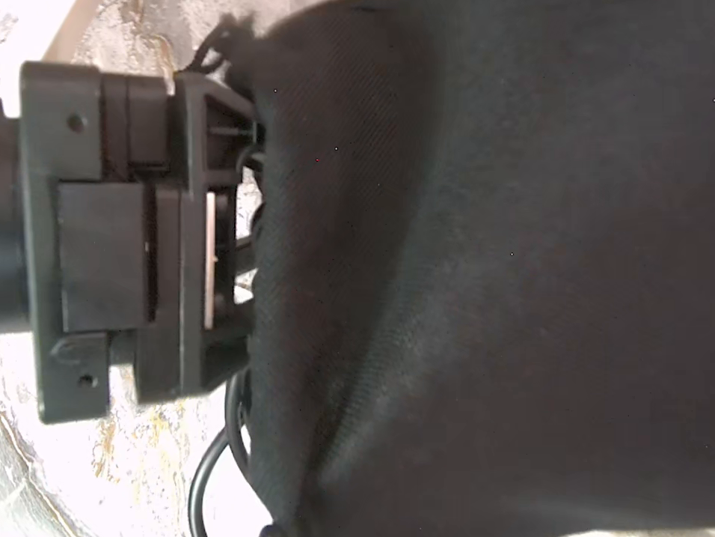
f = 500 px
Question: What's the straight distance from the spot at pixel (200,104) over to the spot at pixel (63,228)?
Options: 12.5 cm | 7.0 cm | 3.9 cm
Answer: 3.9 cm

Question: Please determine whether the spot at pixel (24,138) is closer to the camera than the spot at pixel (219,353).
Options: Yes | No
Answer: Yes

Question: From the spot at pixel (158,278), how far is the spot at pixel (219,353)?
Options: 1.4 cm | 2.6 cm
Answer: 2.6 cm

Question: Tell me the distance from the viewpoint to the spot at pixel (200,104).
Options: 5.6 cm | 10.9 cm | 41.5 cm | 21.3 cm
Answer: 10.9 cm

